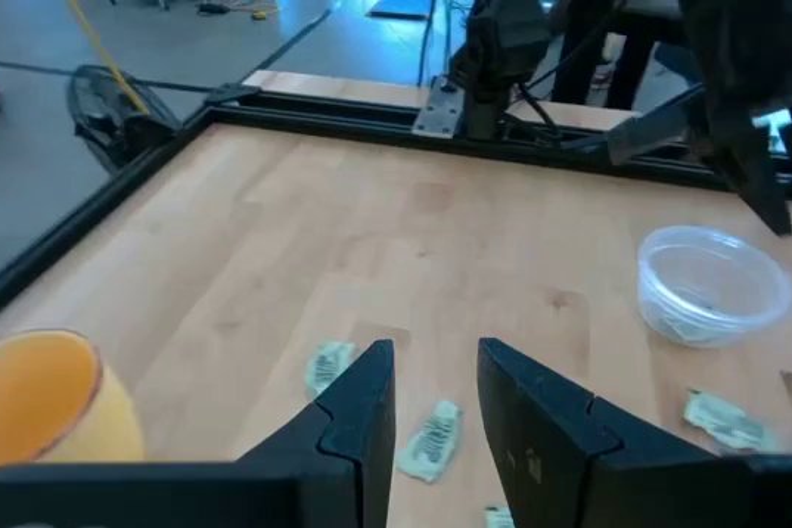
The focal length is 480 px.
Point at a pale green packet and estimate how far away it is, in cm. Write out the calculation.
Pixel: (424, 457)
Edges: (410, 476), (460, 412)
Size in pixels = √((460 - 410)² + (476 - 412)²) = 81 px
Real size ≈ 5.6 cm
Depth = focal length · real size / size in pixels = 480 · 5.6 / 81 = 33.2 cm
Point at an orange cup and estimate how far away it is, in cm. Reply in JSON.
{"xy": [31, 400], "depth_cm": 26.7}
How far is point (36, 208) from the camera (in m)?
2.03
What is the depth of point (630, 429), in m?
0.06
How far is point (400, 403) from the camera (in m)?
0.34
